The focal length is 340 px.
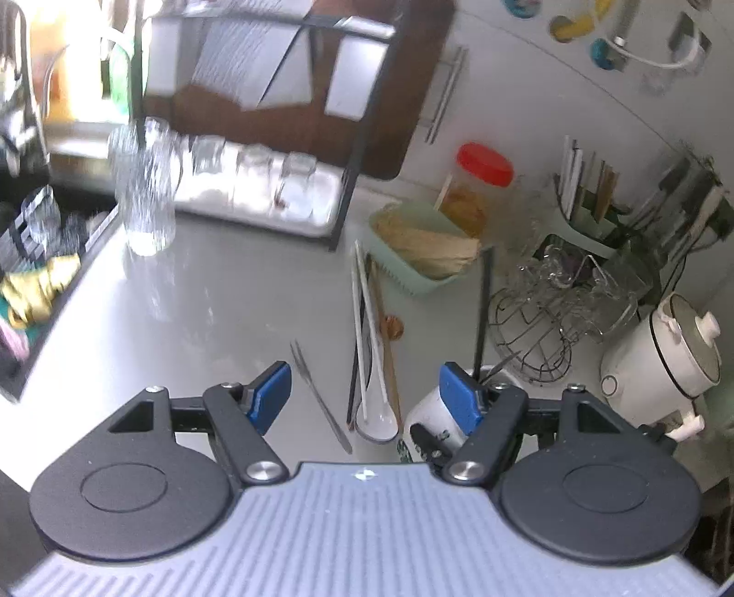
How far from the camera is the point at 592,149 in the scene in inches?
18.47

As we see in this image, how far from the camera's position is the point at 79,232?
0.428 meters

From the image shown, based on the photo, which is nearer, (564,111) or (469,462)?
(469,462)

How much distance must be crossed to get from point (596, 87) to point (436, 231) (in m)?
0.375

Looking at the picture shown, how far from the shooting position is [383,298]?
458 mm

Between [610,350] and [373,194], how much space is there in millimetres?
513

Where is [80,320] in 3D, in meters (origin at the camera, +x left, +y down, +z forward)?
(0.341, 0.037, 0.307)

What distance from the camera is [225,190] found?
47.6 cm

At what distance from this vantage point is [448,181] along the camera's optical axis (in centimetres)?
50.1

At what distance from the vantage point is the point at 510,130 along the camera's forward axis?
477 mm

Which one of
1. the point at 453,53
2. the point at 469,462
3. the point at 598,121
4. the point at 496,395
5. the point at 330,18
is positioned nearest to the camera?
the point at 469,462

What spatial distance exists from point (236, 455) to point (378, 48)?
0.350m

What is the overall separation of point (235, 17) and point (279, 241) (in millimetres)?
304

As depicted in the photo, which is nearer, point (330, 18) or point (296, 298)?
point (330, 18)

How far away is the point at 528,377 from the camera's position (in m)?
0.438

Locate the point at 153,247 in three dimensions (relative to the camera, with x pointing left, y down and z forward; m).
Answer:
(0.281, -0.055, 0.394)

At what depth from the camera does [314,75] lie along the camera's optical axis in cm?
32.4

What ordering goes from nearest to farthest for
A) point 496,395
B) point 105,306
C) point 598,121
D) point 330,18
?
point 496,395
point 330,18
point 105,306
point 598,121

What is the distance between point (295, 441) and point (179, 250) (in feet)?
0.948

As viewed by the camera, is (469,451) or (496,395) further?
(496,395)

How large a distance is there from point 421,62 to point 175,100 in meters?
0.349

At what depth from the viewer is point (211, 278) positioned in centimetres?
40.2

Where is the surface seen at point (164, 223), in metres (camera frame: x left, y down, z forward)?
(0.259, -0.085, 0.386)
